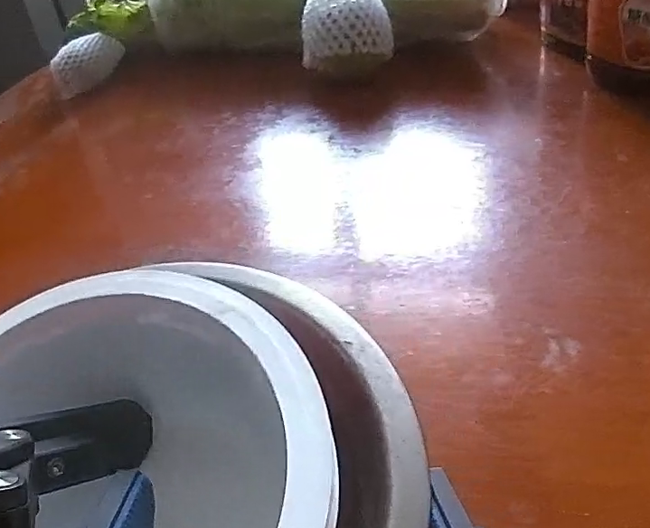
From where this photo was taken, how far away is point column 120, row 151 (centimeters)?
The z-distance from the camera to point column 120, row 151 is 34.2 cm.

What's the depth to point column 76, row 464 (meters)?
The estimated depth of point column 76, row 464 from the camera is 0.115 m.

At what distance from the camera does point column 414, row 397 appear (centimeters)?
The distance from the camera to point column 414, row 397 is 17.2 cm.

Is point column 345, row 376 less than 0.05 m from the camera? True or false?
false

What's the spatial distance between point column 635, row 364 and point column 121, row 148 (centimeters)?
The distance of point column 635, row 364 from point column 121, row 148 is about 31.6 cm.

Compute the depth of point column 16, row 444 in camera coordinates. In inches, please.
From where the picture was taken, point column 16, row 444 is about 3.7 in away.

